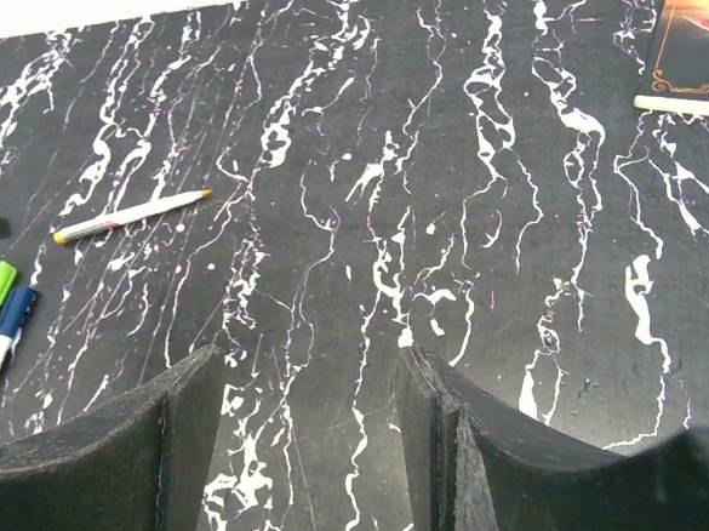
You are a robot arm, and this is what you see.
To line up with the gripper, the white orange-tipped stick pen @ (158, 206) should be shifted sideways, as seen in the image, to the right.
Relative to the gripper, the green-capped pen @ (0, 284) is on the left.
